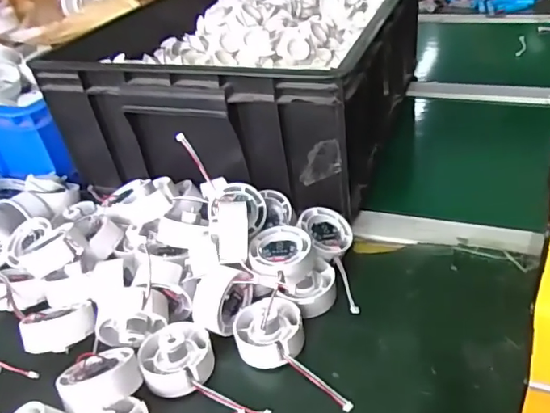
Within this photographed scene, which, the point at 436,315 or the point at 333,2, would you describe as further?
the point at 333,2

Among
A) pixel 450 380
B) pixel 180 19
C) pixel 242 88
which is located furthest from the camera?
pixel 180 19

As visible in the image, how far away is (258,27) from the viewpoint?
62.7 centimetres

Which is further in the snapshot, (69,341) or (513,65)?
(513,65)

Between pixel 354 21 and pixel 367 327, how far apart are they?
446mm

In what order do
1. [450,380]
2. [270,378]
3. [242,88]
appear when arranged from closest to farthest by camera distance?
[450,380] < [270,378] < [242,88]

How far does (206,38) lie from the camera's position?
2.244ft

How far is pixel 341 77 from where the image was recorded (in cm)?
43.4

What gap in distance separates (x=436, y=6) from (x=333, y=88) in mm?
769

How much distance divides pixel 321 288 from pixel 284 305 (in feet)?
0.121

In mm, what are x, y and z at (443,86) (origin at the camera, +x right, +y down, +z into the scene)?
(261, -184, 760)

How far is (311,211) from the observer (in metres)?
0.495

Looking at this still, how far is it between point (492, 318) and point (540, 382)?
136mm

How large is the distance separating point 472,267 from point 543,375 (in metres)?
0.178

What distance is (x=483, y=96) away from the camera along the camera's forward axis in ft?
2.415

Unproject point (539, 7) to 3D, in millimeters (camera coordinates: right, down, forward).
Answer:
(572, -429, 1039)

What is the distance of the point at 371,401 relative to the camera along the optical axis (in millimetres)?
371

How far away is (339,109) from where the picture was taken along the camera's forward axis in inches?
17.74

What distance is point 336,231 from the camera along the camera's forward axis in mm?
490

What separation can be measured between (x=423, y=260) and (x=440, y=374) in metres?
0.124

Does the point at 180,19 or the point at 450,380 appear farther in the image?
the point at 180,19

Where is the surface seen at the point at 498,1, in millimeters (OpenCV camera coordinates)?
(479, -439, 1038)

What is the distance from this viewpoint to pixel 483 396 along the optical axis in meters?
0.356
